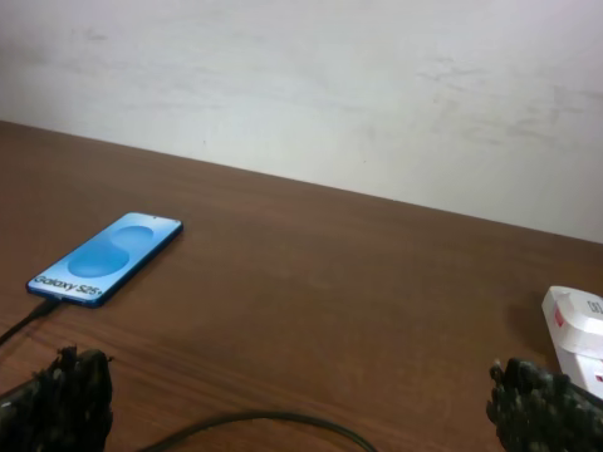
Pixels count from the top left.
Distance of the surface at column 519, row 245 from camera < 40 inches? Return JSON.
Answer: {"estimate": true}
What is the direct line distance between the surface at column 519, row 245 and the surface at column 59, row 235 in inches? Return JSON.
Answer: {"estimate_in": 22.3}
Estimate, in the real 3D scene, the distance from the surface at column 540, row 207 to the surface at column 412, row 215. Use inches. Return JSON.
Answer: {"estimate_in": 7.2}
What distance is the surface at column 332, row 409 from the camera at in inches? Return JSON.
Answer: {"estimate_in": 11.4}
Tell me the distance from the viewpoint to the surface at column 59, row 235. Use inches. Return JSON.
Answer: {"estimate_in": 17.9}
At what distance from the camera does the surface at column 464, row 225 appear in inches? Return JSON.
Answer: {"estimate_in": 22.6}
